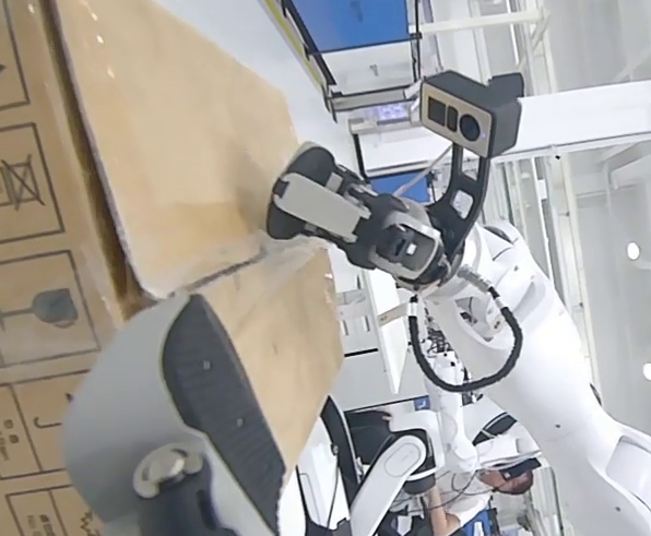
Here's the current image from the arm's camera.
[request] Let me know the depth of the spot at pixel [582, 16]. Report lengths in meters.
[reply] 7.625 meters
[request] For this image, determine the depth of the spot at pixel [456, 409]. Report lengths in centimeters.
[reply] 189.4 centimeters
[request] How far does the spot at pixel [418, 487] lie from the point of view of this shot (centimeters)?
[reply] 206.6 centimeters
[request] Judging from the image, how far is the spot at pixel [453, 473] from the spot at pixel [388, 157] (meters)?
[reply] 6.134 meters
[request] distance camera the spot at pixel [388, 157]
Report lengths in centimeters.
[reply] 758.3 centimeters
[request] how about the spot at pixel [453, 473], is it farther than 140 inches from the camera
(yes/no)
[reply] no
